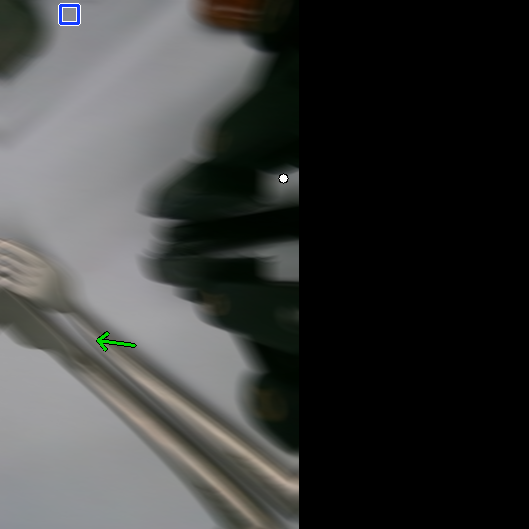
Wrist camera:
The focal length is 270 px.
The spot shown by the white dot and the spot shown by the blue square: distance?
12.5 centimeters
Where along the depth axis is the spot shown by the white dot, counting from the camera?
9.7 centimeters
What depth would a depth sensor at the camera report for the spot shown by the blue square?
12.6 centimeters
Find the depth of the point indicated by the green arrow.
12.2 centimeters
